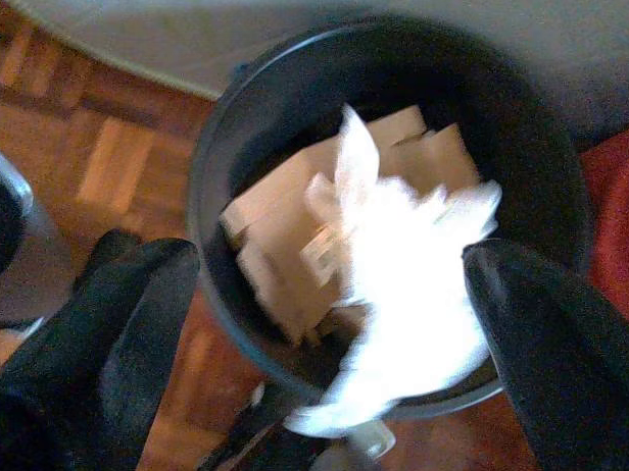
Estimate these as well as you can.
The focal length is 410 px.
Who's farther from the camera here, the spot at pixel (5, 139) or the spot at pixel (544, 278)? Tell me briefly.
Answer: It would be the spot at pixel (5, 139).
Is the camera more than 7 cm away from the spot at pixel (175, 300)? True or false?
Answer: true
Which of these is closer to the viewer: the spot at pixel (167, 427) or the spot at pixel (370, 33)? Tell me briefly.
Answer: the spot at pixel (370, 33)
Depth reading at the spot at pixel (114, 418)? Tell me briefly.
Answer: The camera is 6.3 cm from the spot at pixel (114, 418).
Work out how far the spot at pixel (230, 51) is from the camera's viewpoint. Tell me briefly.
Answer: About 40.5 cm.
